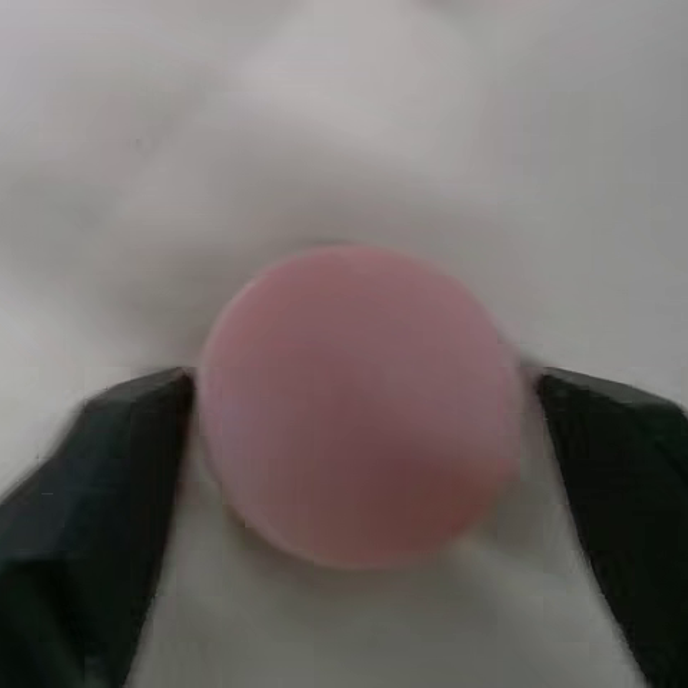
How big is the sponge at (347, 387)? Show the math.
Real size: about 4.9 cm
Edges: (274, 265), (442, 546)
Size in pixels = sqrt((442 - 274)^2 + (546 - 265)^2) = 327 px
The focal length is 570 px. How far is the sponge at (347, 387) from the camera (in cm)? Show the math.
Depth = focal length * real size / size in pixels = 570 * 4.9 / 327 = 8.5 cm
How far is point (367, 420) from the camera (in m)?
0.08
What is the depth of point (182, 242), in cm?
11.2
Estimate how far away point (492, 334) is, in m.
0.09
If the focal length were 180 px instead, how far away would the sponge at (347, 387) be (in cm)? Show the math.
Depth = focal length * real size / size in pixels = 180 * 4.9 / 327 = 2.7 cm
